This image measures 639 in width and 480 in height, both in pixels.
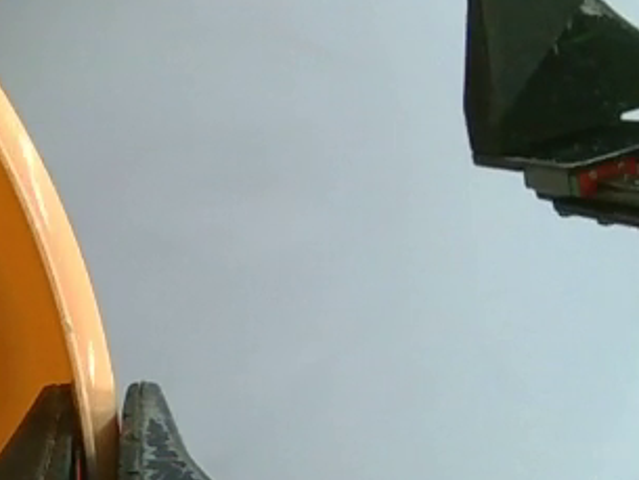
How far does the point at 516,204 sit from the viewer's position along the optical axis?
0.73 m

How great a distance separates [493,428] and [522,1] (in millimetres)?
481

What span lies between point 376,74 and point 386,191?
0.09 metres

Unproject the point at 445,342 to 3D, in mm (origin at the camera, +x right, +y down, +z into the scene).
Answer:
(92, 79, 720)

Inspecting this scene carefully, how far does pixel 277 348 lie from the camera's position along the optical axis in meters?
0.69

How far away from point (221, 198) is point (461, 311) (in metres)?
0.21

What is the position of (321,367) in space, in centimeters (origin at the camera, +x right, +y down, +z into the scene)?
(-0.2, 9.8, 69.9)

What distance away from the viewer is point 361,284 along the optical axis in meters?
0.70

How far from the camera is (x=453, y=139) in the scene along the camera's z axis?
713 mm

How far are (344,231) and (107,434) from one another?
1.908 ft

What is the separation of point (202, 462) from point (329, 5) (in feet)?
1.17

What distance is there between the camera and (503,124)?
0.32 meters

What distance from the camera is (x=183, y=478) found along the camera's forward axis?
0.320 feet

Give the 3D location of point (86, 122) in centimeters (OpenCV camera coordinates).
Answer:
(-17.2, -8.6, 64.4)

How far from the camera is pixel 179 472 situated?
99mm

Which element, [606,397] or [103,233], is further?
[606,397]

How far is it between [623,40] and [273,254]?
15.19 inches

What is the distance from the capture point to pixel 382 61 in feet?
2.27

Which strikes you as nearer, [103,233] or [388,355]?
[103,233]

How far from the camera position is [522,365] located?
2.416 ft
